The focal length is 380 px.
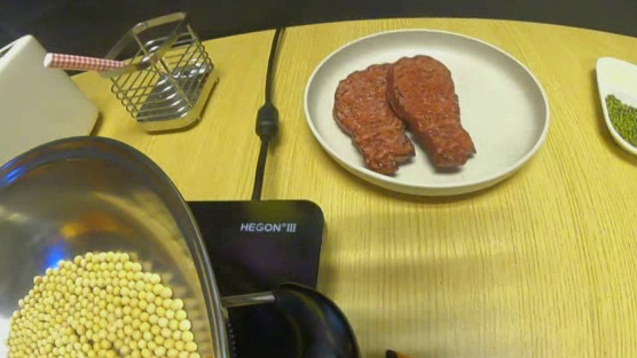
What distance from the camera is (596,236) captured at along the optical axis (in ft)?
0.692

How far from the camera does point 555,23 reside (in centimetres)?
38.9

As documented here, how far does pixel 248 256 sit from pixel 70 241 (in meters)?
0.128

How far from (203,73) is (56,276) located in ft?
0.887

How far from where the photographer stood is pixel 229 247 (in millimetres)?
194

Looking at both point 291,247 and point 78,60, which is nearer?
point 291,247

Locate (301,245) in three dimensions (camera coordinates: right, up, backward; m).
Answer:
(-0.009, -0.039, -0.189)

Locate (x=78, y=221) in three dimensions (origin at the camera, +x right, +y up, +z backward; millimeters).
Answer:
(-153, -28, -198)

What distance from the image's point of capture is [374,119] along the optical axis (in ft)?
0.949

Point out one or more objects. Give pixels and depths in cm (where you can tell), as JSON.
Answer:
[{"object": "cable", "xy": [265, 120]}, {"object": "pot", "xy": [53, 212], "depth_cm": 19.6}, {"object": "plate", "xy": [505, 97], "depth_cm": 29.8}, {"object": "wooden table", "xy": [603, 303], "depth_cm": 18.0}, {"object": "cooktop", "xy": [270, 235], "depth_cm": 19.5}]

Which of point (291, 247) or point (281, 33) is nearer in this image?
point (291, 247)

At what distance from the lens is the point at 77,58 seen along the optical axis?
261mm

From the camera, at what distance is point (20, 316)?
0.177 m

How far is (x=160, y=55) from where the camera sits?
0.980 feet

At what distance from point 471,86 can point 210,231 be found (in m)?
0.272

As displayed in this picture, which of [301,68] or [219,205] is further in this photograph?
[301,68]

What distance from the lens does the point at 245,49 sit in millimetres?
436

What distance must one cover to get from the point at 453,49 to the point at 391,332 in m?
0.308
